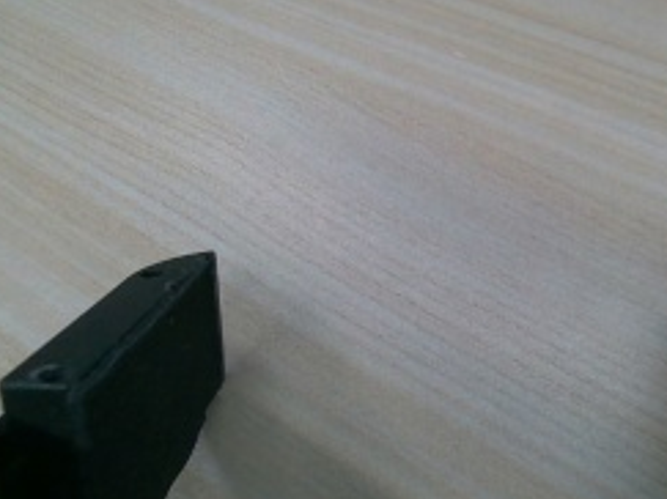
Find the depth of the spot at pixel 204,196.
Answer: 13 centimeters.
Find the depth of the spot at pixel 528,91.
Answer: 13 centimeters.
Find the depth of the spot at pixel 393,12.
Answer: 14 centimeters.
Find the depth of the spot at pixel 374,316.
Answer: 11 centimeters.
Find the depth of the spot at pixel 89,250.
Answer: 12 centimeters.
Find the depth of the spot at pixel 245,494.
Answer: 10 centimeters.
